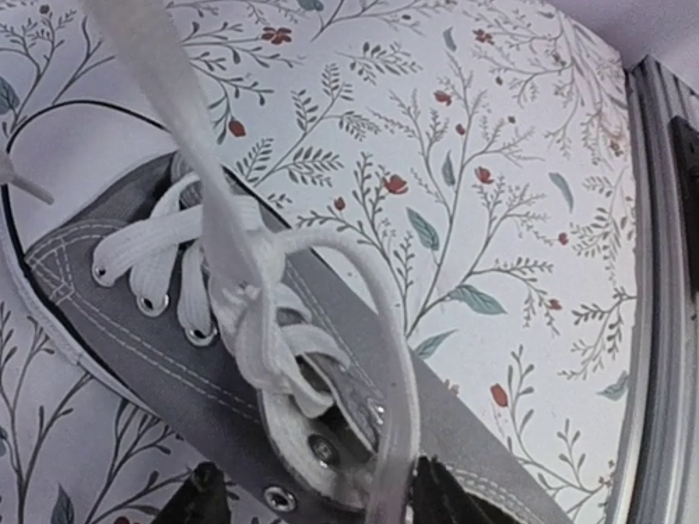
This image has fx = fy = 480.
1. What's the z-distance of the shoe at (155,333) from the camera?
11.9 centimeters.
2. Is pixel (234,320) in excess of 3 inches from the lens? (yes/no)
Yes.
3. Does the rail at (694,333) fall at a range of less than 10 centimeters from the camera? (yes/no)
No.
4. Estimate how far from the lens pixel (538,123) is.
28.9 centimeters.
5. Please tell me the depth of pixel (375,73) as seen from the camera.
26.0 centimeters.
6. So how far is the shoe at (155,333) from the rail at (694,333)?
30.5 centimeters.
